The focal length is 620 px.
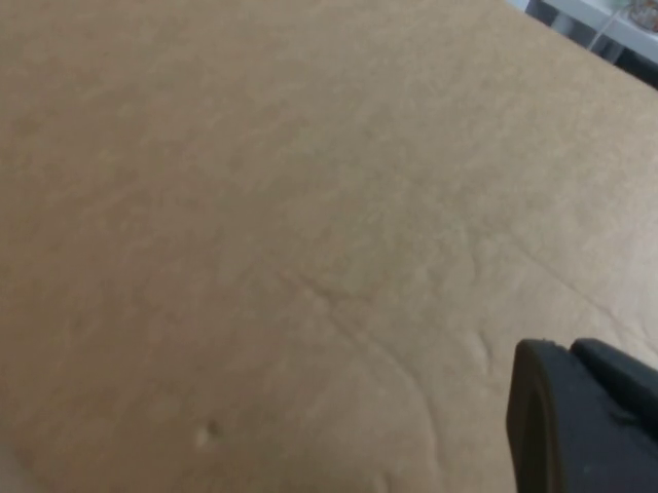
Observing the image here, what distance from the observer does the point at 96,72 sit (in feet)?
0.667

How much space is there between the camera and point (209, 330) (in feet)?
0.488

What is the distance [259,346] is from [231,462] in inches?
1.14

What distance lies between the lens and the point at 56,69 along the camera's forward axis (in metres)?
0.200

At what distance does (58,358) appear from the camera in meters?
0.136

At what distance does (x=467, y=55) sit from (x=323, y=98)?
8.3cm

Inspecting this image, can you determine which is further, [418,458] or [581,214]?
[581,214]

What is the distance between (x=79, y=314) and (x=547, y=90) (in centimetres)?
21.0

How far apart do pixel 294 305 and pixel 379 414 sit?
0.114 ft

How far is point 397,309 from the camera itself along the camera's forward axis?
0.166 meters

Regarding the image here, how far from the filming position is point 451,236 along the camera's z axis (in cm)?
19.1

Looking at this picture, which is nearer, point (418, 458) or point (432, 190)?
point (418, 458)

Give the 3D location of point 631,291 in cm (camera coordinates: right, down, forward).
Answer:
(9.2, 1.2, 19.3)

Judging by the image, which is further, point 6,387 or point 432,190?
point 432,190

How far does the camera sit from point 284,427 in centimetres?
13.6

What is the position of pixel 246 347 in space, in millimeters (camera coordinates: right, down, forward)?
(-20, 23, 148)

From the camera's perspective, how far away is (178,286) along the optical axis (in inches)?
6.10

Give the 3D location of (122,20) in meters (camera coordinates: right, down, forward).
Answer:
(-0.075, -0.083, 0.227)

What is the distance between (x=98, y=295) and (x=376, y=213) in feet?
0.273

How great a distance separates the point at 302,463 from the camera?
132mm

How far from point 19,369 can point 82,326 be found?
0.016 m
